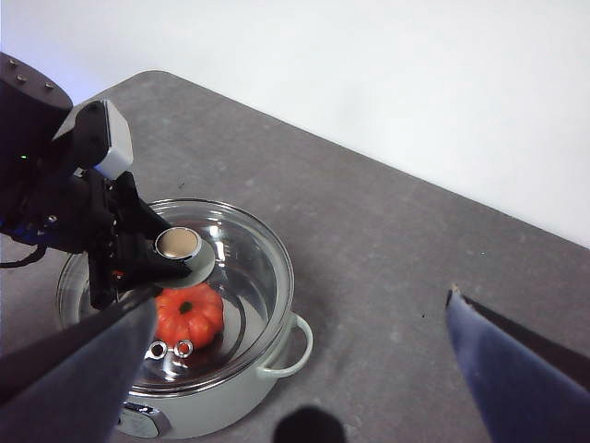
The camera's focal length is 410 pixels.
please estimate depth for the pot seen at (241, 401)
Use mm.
About 423 mm.

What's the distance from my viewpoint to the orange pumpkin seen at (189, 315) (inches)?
About 17.6 in.

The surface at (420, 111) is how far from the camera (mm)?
About 721 mm.

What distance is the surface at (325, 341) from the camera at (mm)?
About 555 mm.

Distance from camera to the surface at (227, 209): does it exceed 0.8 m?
No.

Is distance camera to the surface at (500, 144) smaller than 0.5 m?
No.

